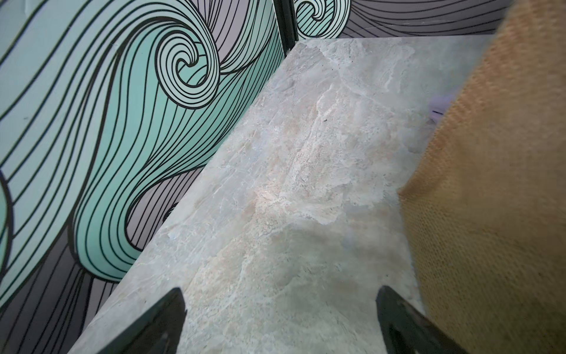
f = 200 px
Prompt: The spot at column 460, row 109 and the spot at column 169, row 287: which is further from the camera?
Response: The spot at column 169, row 287.

Prompt: the depth at the spot at column 82, row 51 in millimeters?
Response: Approx. 187 millimeters.

Prompt: Estimate depth: the spot at column 335, row 25. In millimeters, please.
Response: Approx. 411 millimeters.

Prompt: Check whether the spot at column 395, row 59 lies at a greater depth than the spot at column 386, row 272.
Response: Yes.

Prompt: depth from camera for the spot at column 509, row 328
In millimeters, please.
Response: Approx. 97 millimeters.

